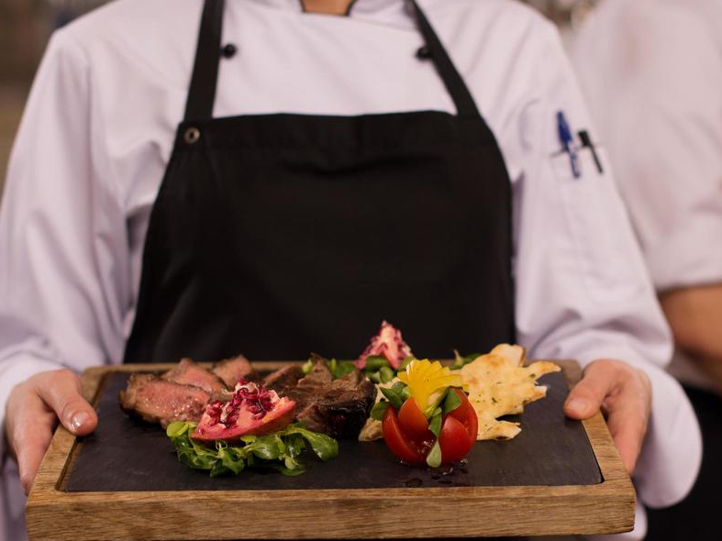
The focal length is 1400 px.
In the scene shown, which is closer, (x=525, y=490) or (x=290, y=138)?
(x=525, y=490)

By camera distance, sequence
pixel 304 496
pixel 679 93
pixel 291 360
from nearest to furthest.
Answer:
1. pixel 304 496
2. pixel 291 360
3. pixel 679 93

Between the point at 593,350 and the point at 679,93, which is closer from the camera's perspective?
the point at 593,350

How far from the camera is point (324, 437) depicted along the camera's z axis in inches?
46.5

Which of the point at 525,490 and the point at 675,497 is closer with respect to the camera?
the point at 525,490

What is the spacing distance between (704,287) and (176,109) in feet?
2.99

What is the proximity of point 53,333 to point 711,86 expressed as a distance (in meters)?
1.10

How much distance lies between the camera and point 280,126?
1465 millimetres

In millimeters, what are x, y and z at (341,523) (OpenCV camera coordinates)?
(-15, 194, 1067)

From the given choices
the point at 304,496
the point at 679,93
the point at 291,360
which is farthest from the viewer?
the point at 679,93

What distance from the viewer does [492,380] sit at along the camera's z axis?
1256mm

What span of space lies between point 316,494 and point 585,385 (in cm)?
34

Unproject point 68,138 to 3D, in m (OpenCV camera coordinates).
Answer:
(-0.31, -0.14, 1.49)

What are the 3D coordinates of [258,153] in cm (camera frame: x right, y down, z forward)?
(-11, -12, 145)

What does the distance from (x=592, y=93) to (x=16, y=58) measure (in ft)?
7.99

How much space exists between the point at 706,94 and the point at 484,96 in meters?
0.67

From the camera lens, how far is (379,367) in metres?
1.30

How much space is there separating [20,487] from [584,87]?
112 centimetres

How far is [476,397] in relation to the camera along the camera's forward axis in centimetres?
123

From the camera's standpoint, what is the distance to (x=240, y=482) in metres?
1.10

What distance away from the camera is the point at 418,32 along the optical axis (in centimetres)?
157

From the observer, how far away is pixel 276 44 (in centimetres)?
153

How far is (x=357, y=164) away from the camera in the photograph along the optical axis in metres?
1.46
